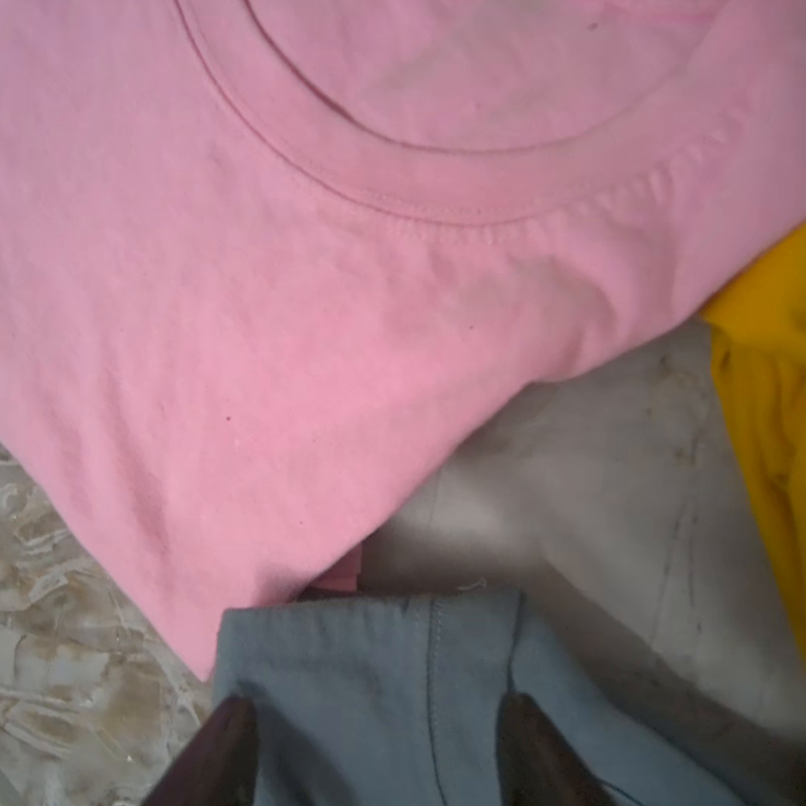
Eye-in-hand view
The gap between the jaw tips and the pink t-shirt at <238, 232> is about 5.0 inches.
